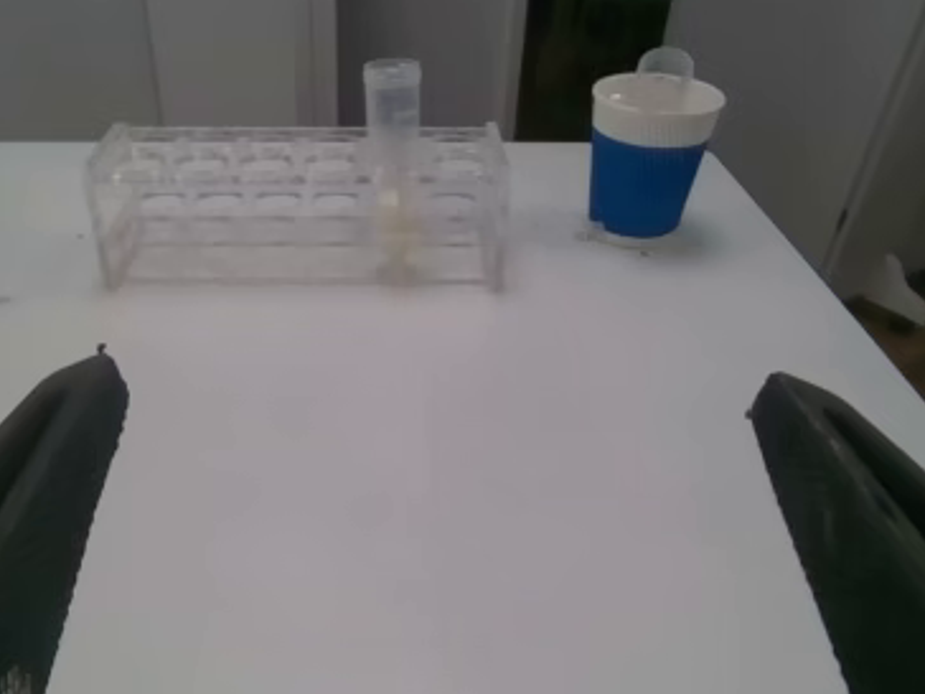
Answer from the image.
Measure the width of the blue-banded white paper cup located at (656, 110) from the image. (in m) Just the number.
0.064
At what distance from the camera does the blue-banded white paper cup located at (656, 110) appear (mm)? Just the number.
494
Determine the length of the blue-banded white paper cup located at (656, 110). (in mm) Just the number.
114
